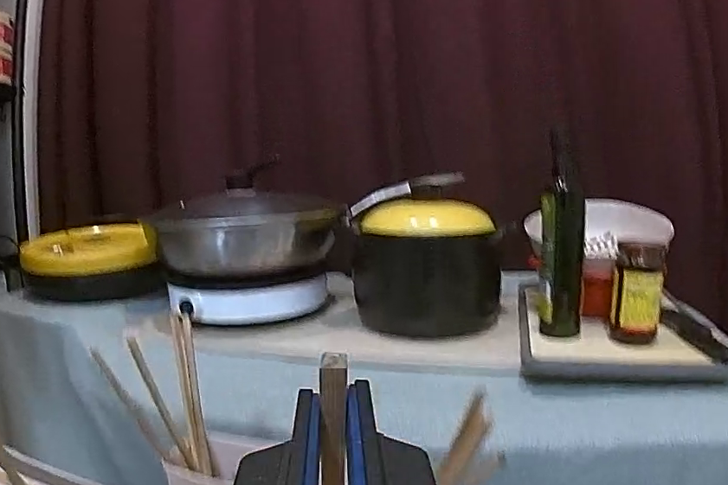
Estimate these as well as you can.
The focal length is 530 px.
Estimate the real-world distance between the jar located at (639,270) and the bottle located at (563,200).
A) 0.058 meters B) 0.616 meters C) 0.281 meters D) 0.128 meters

D

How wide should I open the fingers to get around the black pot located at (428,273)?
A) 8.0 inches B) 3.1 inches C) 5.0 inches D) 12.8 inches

A

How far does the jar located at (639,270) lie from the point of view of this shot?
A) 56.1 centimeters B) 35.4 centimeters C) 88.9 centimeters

A

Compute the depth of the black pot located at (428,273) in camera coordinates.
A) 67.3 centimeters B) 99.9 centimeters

A

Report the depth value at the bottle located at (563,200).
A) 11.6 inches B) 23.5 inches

B

